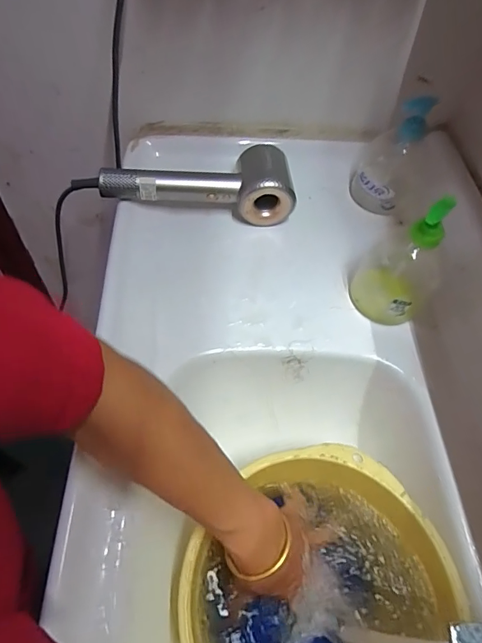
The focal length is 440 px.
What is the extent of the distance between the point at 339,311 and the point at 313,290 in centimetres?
4.1

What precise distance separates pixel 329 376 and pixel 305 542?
18.2 centimetres

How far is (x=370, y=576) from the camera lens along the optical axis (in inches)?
16.99

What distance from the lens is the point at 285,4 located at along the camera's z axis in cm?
50.2

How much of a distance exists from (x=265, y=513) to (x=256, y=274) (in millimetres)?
279

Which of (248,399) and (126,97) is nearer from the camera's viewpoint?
(248,399)

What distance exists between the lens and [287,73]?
24.14 inches

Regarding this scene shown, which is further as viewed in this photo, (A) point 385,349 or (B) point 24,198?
(B) point 24,198

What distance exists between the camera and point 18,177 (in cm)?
73.0

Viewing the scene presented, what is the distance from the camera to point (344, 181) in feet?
2.111

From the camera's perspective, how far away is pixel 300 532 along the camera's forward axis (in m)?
0.427

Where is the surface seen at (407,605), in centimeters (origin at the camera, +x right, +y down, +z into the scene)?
(14.9, 25.2, 41.7)

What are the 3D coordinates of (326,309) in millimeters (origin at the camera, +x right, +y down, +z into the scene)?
(103, -16, 535)

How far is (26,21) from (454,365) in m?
0.933

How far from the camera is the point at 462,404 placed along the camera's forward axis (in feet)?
1.587

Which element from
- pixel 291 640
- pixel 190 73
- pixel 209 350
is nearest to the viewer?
pixel 291 640

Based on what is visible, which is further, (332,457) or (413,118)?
(413,118)

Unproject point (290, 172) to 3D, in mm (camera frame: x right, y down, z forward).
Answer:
(70, -214, 616)

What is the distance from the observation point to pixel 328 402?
551mm

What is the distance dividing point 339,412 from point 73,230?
610mm

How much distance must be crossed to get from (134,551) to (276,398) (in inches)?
9.16

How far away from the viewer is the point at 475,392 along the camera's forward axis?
0.480 m

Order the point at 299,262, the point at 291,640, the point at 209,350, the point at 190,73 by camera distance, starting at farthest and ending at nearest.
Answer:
1. the point at 190,73
2. the point at 299,262
3. the point at 209,350
4. the point at 291,640
